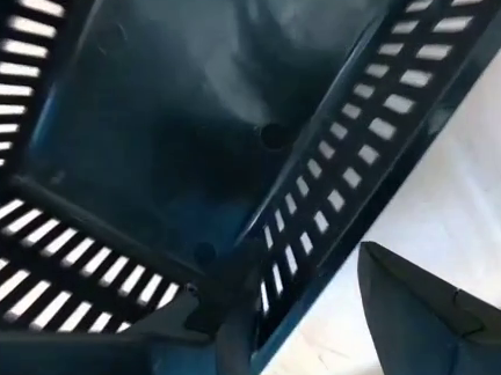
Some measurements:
pre-approach gripper alignment for the black basket at <5, 229> - left: 10 cm, up: 0 cm
camera-to-black basket at <5, 229> distance - 12 cm
